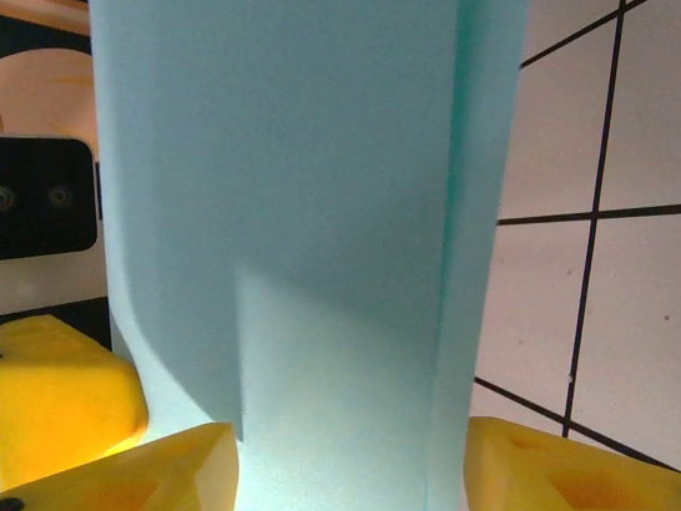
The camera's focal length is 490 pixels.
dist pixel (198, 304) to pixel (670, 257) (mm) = 186
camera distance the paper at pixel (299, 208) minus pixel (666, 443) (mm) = -100
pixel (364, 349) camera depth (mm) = 86
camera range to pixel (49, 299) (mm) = 174
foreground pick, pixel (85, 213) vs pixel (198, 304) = pixel (198, 304)
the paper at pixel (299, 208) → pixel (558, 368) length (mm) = 207
